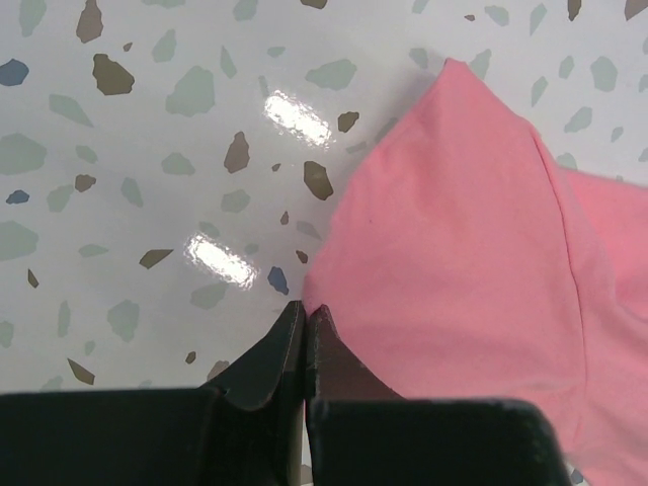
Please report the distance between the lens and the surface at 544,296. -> 0.202m
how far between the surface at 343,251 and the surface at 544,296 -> 0.106m
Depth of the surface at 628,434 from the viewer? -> 0.210m
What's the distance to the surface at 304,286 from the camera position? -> 0.203m
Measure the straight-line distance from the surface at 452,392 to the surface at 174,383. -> 0.149m
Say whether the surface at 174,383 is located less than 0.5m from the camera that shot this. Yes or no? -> yes
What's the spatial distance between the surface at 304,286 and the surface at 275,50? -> 0.118m
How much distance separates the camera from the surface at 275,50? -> 0.193m
